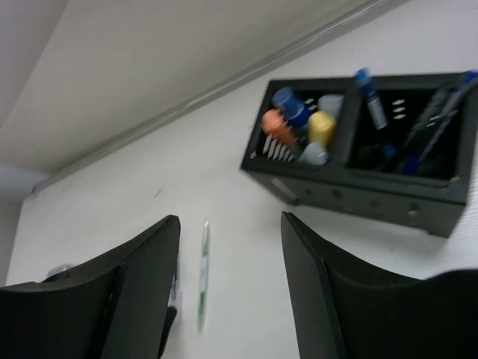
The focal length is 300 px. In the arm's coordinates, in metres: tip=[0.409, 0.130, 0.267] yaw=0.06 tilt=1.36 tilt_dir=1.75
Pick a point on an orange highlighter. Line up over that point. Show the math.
Orange highlighter: at (274, 126)
Going straight down, the gripper lands at: (341, 278)
Gap right in the image ≈ -0.010 m
Gap up in the image ≈ 0.122 m
Image right, in the arm's axes = (cos(yaw), sin(yaw)) = (cos(0.06), sin(0.06)) = (0.998, 0.060)
Image up, in the arm's axes = (-sin(yaw), cos(yaw)) = (-0.060, 0.998)
Move = gap right × image right + gap up × image up = -0.010 × (0.998, 0.060) + 0.122 × (-0.060, 0.998) = (-0.017, 0.121) m
Goal = tip + move = (0.409, 0.130) + (-0.017, 0.121) = (0.392, 0.251) m
Length of the move = √((-0.017)² + 0.121²) = 0.122 m
Lined up before the move (within 0.02 m)? 0.122 ≥ 0.02, so no
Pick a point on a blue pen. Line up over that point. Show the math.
Blue pen: at (362, 78)
Going straight down, the gripper lands at: (341, 278)
Gap right in the image ≈ 0.074 m
Gap up in the image ≈ 0.136 m
Image right, in the arm's axes = (cos(yaw), sin(yaw)) = (cos(0.06), sin(0.06)) = (0.998, 0.060)
Image up, in the arm's axes = (-sin(yaw), cos(yaw)) = (-0.060, 0.998)
Move = gap right × image right + gap up × image up = 0.074 × (0.998, 0.060) + 0.136 × (-0.060, 0.998) = (0.066, 0.140) m
Goal = tip + move = (0.409, 0.130) + (0.066, 0.140) = (0.475, 0.270) m
Length of the move = √(0.066² + 0.140²) = 0.155 m
Lined up before the move (within 0.02 m)? 0.155 ≥ 0.02, so no
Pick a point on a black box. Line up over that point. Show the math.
Black box: at (429, 203)
Going straight down, the gripper lands at: (341, 278)
Gap right in the image ≈ 0.095 m
Gap up in the image ≈ 0.029 m
Image right, in the arm's axes = (cos(yaw), sin(yaw)) = (cos(0.06), sin(0.06)) = (0.998, 0.060)
Image up, in the arm's axes = (-sin(yaw), cos(yaw)) = (-0.060, 0.998)
Move = gap right × image right + gap up × image up = 0.095 × (0.998, 0.060) + 0.029 × (-0.060, 0.998) = (0.093, 0.035) m
Goal = tip + move = (0.409, 0.130) + (0.093, 0.035) = (0.502, 0.165) m
Length of the move = √(0.093² + 0.035²) = 0.099 m
Lined up before the move (within 0.02 m)? 0.099 ≥ 0.02, so no
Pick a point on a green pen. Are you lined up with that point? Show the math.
Green pen: at (206, 235)
Going straight down, the gripper lands at: (341, 278)
Gap right in the image ≈ -0.188 m
Gap up in the image ≈ 0.076 m
Image right, in the arm's axes = (cos(yaw), sin(yaw)) = (cos(0.06), sin(0.06)) = (0.998, 0.060)
Image up, in the arm's axes = (-sin(yaw), cos(yaw)) = (-0.060, 0.998)
Move = gap right × image right + gap up × image up = -0.188 × (0.998, 0.060) + 0.076 × (-0.060, 0.998) = (-0.192, 0.065) m
Goal = tip + move = (0.409, 0.130) + (-0.192, 0.065) = (0.217, 0.195) m
Length of the move = √((-0.192)² + 0.065²) = 0.203 m
Lined up (within 0.02 m)? 0.203 ≥ 0.02, so no
